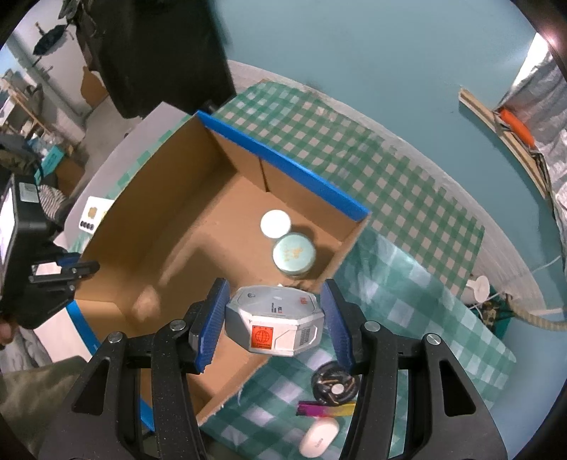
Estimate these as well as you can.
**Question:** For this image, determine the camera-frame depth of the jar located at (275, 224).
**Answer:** 22.8 cm

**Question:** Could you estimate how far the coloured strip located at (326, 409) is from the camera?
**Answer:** 20.0 cm

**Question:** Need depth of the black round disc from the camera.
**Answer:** 19.7 cm

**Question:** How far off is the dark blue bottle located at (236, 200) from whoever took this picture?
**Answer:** not visible

